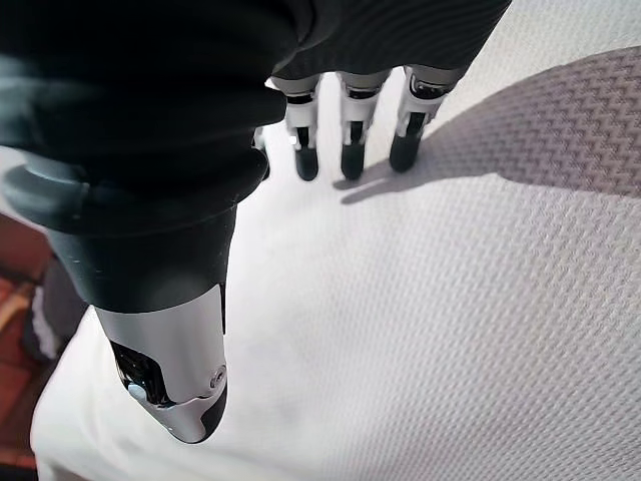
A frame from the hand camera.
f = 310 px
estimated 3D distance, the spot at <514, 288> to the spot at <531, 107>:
6.9 cm
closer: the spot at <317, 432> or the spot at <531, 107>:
The spot at <531, 107>
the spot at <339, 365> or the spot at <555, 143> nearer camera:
The spot at <555, 143>
